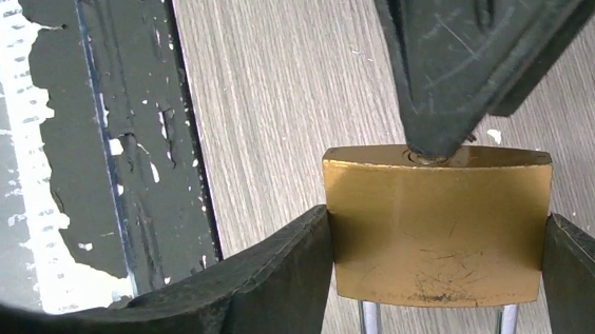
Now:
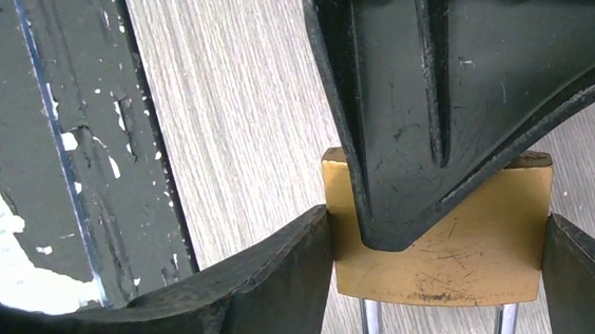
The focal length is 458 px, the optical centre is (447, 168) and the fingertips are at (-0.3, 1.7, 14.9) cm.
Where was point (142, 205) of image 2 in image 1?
[177, 209]
